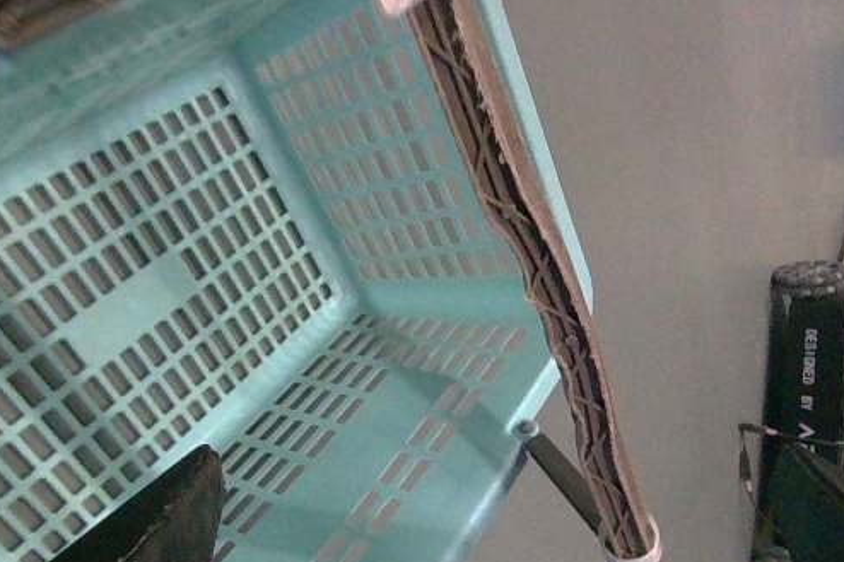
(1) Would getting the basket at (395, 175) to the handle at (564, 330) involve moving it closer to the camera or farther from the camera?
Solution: Closer.
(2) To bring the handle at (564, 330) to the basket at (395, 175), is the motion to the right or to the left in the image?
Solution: Left.
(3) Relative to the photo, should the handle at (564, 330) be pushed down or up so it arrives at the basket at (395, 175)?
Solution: Up.
